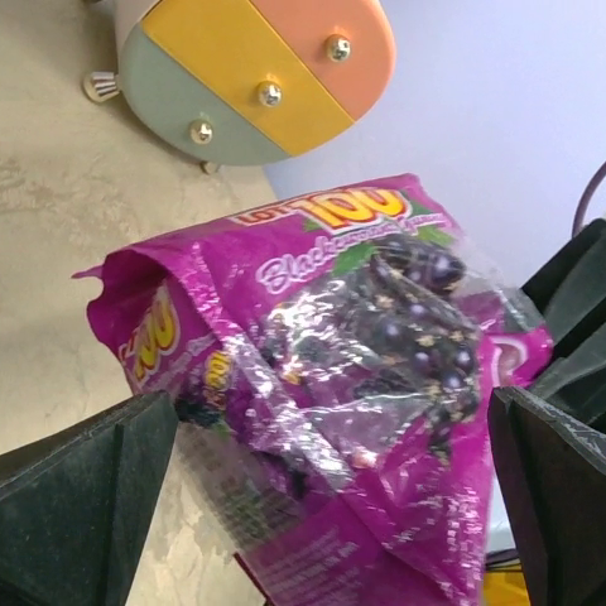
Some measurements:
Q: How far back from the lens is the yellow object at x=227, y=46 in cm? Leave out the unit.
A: 43.9
